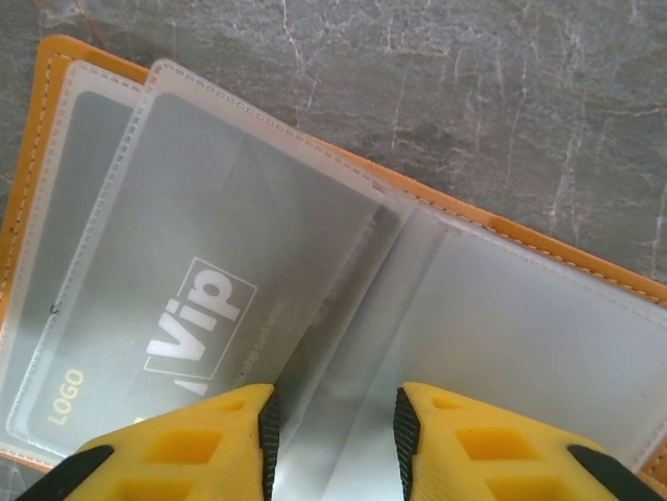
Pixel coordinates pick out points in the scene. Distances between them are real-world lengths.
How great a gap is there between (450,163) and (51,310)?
96 millimetres

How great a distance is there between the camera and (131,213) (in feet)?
0.281

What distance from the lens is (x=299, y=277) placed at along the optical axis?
86 millimetres

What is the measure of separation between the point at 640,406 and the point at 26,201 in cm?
14.1

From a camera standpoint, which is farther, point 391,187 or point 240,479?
point 391,187

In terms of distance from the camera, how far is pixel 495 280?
83 mm

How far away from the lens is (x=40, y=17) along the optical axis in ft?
0.303

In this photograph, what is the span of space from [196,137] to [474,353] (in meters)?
0.073

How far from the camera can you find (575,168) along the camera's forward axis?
8.6cm

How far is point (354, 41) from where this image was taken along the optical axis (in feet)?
0.282

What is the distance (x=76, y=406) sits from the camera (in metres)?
0.095

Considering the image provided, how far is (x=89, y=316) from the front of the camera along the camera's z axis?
0.298ft

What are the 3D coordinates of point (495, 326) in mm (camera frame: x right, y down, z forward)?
(33, 16, 85)

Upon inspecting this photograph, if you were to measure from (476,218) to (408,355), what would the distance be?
1.28 inches

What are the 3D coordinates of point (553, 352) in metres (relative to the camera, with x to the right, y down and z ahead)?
(0.045, 0.022, 0.084)

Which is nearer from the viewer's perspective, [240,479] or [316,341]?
[240,479]
